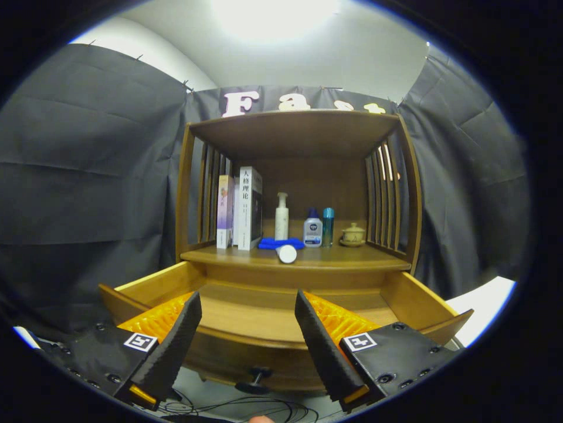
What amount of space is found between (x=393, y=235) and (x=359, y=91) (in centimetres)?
241.3

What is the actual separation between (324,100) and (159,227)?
5.210ft

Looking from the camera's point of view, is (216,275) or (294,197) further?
(294,197)

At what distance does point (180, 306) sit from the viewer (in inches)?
4.04

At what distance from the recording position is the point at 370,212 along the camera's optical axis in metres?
0.657

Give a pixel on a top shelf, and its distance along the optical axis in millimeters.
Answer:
(295, 126), 476 millimeters

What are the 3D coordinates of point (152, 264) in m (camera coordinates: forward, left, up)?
(0.766, 0.636, -0.300)

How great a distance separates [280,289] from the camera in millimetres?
461

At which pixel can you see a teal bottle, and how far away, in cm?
(328, 227), 61.4 cm

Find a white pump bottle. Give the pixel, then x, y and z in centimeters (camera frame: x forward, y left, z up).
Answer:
(281, 215), at (62.5, -0.1, -1.6)

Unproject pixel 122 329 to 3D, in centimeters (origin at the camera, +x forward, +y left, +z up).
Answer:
(5.1, 7.5, -6.8)

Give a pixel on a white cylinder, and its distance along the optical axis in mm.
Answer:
(287, 253), 383 mm

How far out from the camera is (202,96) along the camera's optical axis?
1.246 meters

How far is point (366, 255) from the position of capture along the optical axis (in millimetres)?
472

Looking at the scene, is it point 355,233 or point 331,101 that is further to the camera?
point 331,101

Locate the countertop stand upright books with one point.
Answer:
(243, 208)

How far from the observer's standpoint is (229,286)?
0.473 metres

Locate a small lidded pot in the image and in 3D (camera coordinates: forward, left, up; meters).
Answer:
(352, 234), at (0.604, -0.238, -0.084)

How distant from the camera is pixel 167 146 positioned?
39.71 inches

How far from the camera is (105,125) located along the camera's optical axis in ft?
1.856

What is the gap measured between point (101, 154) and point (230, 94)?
1.195 m

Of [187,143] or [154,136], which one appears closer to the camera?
[187,143]

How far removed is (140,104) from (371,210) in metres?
1.433
